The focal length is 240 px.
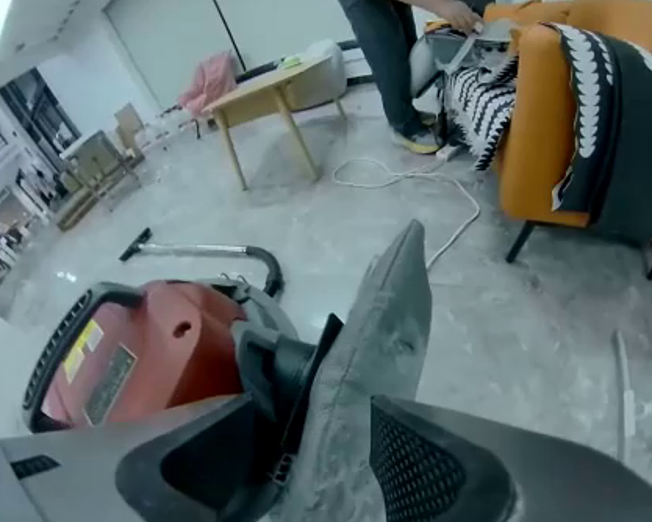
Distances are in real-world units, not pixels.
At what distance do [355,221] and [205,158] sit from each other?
1783 mm

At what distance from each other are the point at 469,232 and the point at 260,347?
748mm

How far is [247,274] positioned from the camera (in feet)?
2.556

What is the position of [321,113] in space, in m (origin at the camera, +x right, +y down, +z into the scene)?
(-0.022, -1.263, 1.870)

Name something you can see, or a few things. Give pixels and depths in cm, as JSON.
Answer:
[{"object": "red vacuum cleaner", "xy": [141, 343], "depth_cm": 12.8}]

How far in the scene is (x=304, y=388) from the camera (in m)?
0.130

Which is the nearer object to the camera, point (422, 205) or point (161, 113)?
point (422, 205)

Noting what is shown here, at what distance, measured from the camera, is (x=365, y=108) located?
170.5cm

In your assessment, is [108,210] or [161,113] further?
[161,113]

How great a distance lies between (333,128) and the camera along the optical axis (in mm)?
1516

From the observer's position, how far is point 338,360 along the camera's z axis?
0.120 meters

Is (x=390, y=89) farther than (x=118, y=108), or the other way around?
(x=118, y=108)

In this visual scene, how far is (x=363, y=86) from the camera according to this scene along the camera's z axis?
7.513 feet

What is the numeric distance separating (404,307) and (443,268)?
54.0cm

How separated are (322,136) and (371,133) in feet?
1.050

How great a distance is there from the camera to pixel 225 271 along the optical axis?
0.821m

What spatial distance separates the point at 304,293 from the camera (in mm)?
677

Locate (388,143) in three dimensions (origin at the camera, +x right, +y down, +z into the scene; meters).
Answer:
(0.335, -0.627, 1.192)
